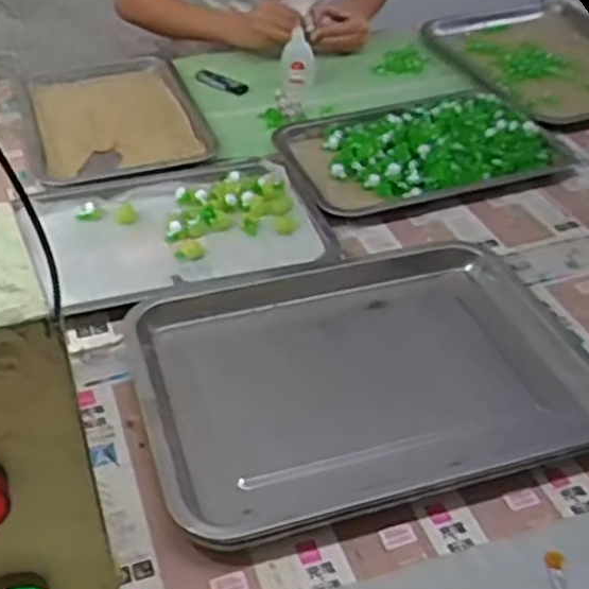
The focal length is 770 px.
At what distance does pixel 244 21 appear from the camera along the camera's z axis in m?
1.079

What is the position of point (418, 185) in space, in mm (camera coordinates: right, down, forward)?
(132, -116, 832)

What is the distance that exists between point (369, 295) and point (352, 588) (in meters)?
0.292

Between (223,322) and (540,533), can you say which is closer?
(540,533)

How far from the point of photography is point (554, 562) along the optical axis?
49.3 cm

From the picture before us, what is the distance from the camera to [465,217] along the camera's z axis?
80.9 centimetres

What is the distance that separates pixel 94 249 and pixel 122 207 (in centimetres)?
6.1

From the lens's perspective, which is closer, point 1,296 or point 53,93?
point 1,296

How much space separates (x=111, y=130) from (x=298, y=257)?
35.1cm

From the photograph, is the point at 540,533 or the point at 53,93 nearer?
the point at 540,533

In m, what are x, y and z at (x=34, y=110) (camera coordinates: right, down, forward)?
(-0.324, -0.229, 0.973)

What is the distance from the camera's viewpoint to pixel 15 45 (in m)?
1.999

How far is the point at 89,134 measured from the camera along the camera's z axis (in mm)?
951

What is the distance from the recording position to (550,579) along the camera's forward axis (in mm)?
485

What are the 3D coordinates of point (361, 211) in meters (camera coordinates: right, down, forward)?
(0.072, -0.089, 0.842)

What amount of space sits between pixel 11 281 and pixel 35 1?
1.876 meters

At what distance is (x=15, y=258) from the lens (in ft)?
0.933

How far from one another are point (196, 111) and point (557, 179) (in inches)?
17.38

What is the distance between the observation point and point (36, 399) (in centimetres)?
27.2

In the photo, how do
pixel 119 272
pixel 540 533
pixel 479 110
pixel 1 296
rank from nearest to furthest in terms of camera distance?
pixel 1 296 < pixel 540 533 < pixel 119 272 < pixel 479 110

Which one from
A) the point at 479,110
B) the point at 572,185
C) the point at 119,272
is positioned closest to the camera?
the point at 119,272

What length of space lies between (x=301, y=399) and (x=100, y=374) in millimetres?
173

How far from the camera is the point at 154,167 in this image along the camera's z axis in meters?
0.872
